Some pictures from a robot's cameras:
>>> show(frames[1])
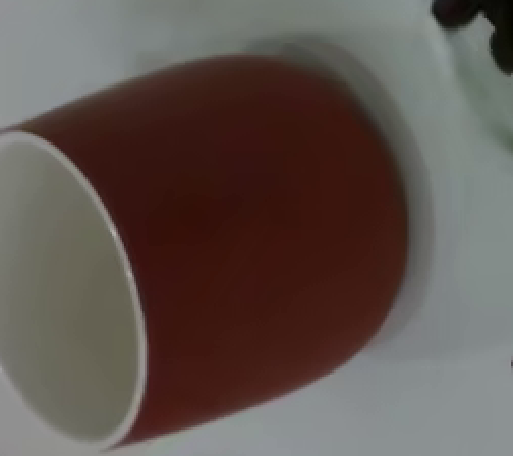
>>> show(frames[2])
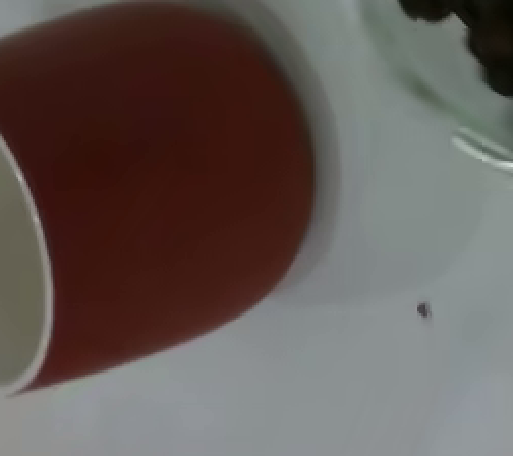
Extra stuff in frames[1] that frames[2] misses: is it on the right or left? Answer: left
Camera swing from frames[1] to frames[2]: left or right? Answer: right
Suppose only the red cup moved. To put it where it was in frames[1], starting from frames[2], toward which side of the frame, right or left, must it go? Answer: right
